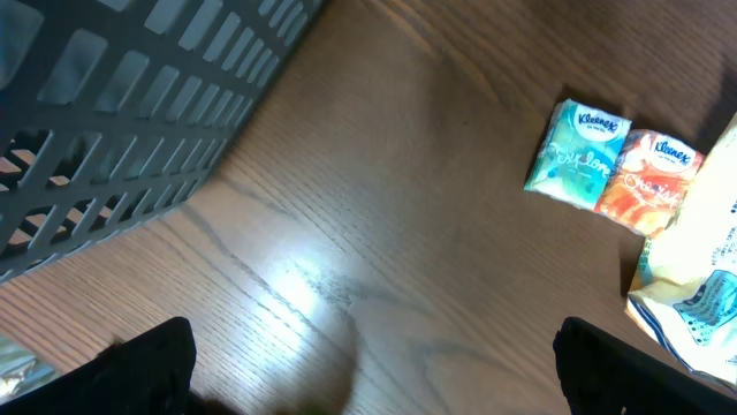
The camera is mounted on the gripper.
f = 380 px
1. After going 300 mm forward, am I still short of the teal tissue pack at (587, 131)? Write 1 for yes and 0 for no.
0
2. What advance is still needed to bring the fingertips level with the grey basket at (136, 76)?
Around 9.0 cm
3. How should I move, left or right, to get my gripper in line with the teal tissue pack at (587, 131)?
Right
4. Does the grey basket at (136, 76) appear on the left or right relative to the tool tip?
Left
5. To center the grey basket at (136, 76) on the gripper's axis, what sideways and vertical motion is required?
Left by 9.6 cm / up by 5.4 cm
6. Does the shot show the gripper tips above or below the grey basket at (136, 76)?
Below
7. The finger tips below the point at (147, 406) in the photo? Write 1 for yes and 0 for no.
0
